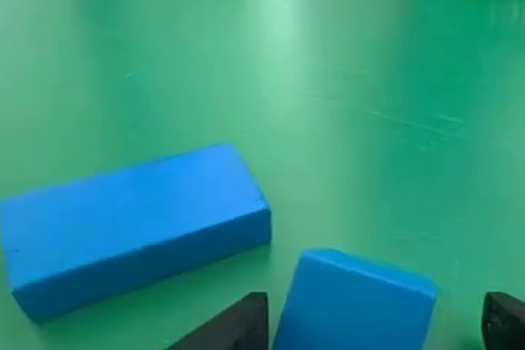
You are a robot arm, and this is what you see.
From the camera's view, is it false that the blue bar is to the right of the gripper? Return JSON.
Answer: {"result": "yes"}
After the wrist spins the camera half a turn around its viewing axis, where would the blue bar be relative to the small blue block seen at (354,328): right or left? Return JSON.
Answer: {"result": "right"}
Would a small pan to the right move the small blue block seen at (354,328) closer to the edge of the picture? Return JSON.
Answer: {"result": "no"}
